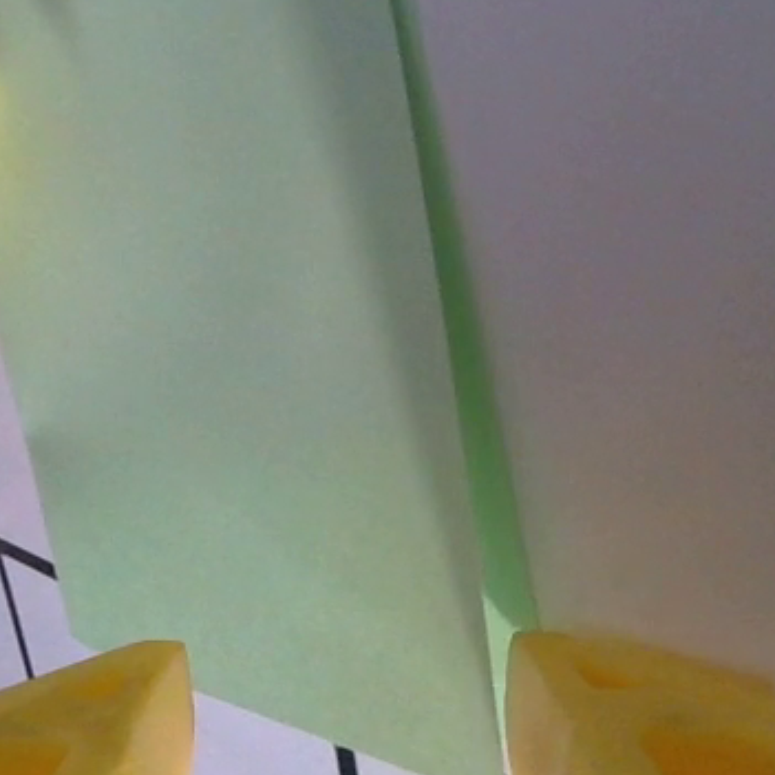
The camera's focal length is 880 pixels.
(1) Give the straight-line distance between the paper at (182, 131) and the tool tip.
A) 5 cm
B) 7 cm
Solution: B) 7 cm
